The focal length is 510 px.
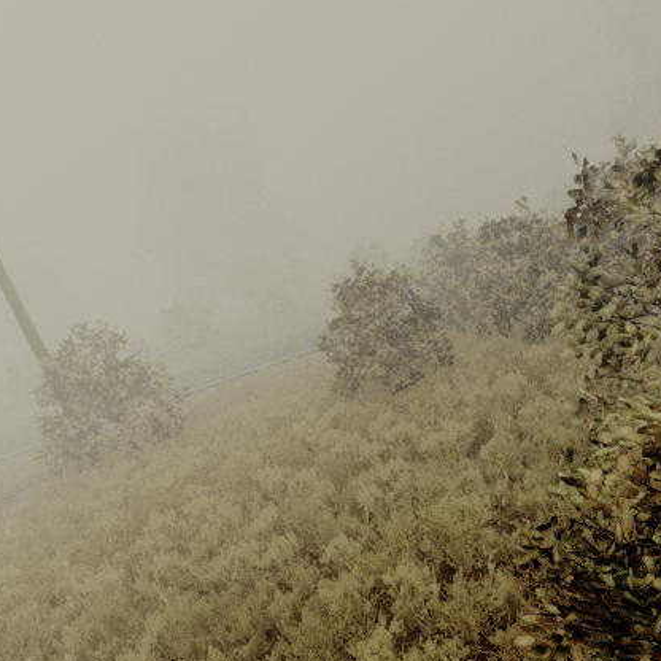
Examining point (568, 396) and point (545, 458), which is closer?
point (545, 458)

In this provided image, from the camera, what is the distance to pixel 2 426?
28.0 meters

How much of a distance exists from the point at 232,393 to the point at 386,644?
11889mm

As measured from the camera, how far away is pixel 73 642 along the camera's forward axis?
588 cm

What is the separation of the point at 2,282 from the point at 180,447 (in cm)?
560

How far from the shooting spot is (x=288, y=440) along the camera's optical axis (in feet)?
31.9

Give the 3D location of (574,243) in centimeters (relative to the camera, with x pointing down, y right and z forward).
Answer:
(-186, 535, 1091)

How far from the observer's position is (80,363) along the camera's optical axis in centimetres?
1276

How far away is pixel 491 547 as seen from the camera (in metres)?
5.14

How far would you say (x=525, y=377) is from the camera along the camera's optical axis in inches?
351

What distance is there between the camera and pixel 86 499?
10.4m

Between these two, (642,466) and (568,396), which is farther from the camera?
(568,396)

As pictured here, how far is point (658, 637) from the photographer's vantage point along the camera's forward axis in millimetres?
2440

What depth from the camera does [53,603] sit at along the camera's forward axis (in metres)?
7.72

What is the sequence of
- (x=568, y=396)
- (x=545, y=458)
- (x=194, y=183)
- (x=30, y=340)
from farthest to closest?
(x=194, y=183) > (x=30, y=340) > (x=568, y=396) > (x=545, y=458)

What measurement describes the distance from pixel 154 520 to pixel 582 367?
771 cm

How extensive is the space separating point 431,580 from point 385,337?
6.89m

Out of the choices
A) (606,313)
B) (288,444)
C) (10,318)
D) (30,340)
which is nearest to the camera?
(606,313)

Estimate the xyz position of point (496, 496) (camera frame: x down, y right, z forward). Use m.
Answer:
(2.13, 2.13, 6.18)

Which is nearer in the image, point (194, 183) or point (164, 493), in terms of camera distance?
point (164, 493)

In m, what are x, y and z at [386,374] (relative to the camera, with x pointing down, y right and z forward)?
(1.10, 1.40, 12.17)
